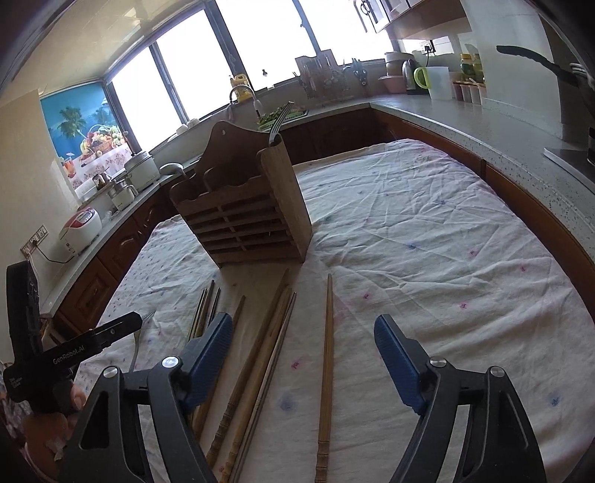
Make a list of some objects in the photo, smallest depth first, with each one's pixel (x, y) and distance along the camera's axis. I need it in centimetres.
wooden chopstick: [325, 420]; 13.5 cm
wooden chopstick: [200, 415]; 15.7 cm
wooden utensil holder: [243, 201]; 23.7 cm
wooden chopstick: [201, 325]; 24.7 cm
yellow bottle: [242, 95]; 137.9 cm
white rice cooker: [142, 171]; 143.4 cm

